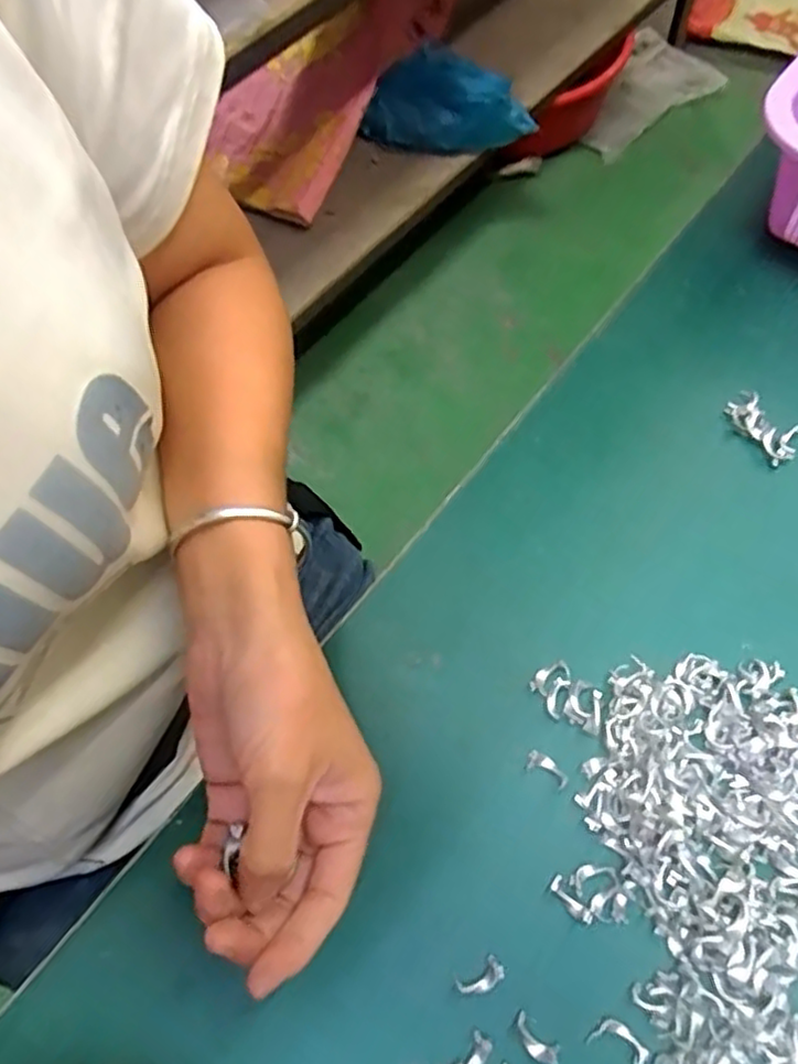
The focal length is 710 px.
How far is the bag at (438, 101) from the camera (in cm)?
117.6
